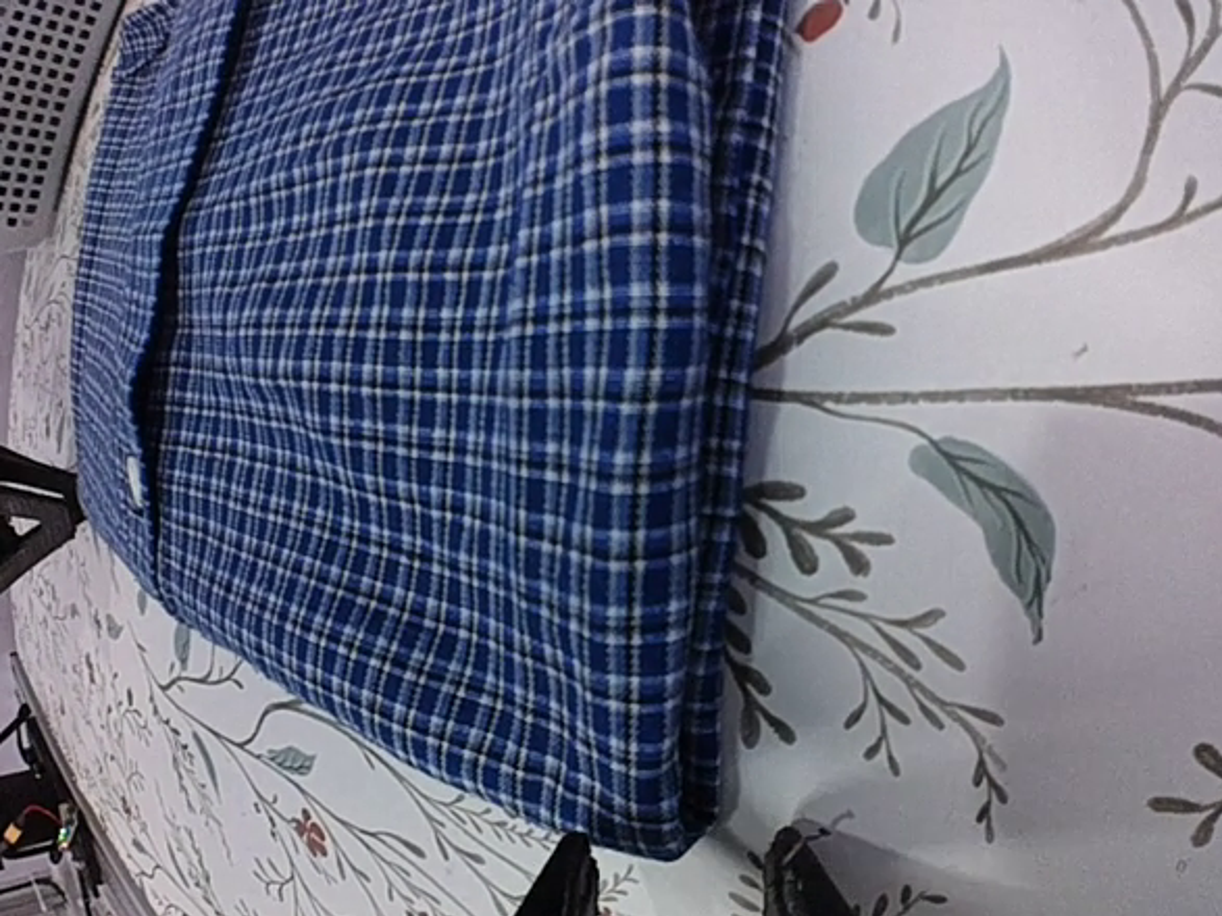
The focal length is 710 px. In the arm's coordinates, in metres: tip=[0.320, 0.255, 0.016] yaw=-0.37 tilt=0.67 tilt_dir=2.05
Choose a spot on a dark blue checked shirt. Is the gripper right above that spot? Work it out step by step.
Dark blue checked shirt: pixel (419, 302)
Spot straight below the gripper: (687, 853)
Offset right in the picture ~ -0.041 m
Offset up in the picture ~ 0.084 m
Picture right, in the arm's axes = (cos(yaw), sin(yaw)) = (cos(-0.37), sin(-0.37)) = (0.932, -0.362)
Picture up, in the arm's axes = (-sin(yaw), cos(yaw)) = (0.362, 0.932)
Move = offset right * picture right + offset up * picture up = -0.041 * (0.932, -0.362) + 0.084 * (0.362, 0.932) = (-0.008, 0.093) m
Goal = tip + move = (0.320, 0.255) + (-0.008, 0.093) = (0.312, 0.348) m
Length of the move = sqrt((-0.008)**2 + 0.093**2) = 0.093 m
Lined up (within 0.02 m)? 0.093 >= 0.02, so no
